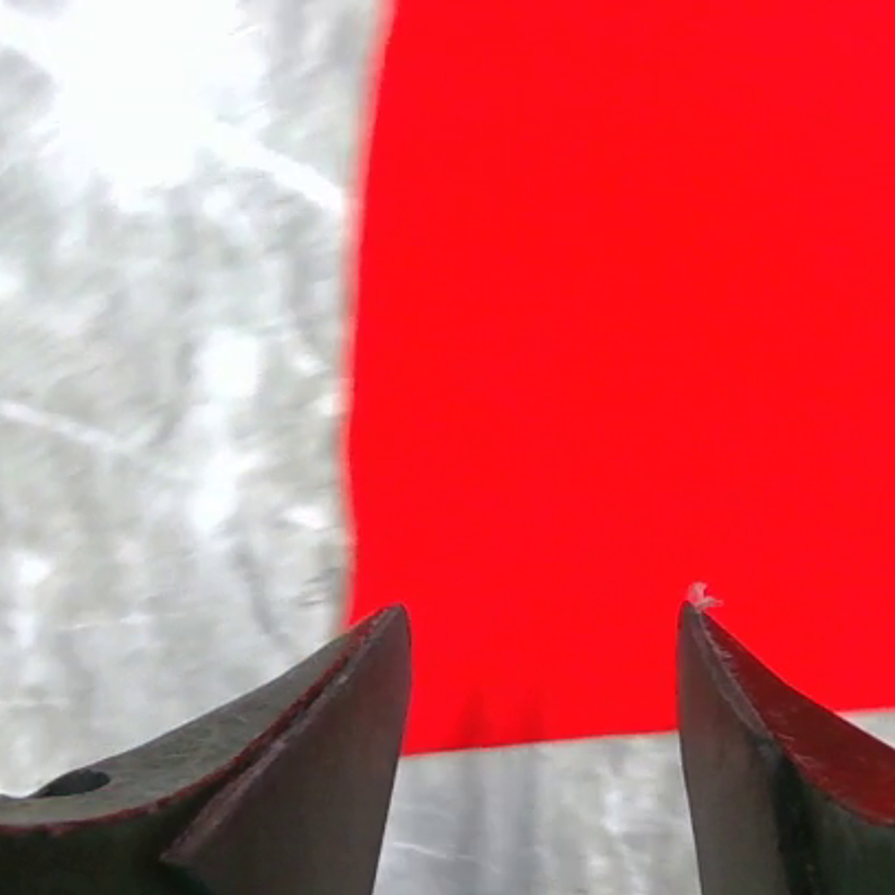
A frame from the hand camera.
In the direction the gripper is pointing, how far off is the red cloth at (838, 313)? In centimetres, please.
Estimated 11.2 centimeters.
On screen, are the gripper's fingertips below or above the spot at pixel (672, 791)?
The gripper's fingertips appear above the spot at pixel (672, 791) in the photo.
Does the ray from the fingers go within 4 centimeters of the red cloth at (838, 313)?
nope
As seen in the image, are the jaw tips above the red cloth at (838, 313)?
Nope.
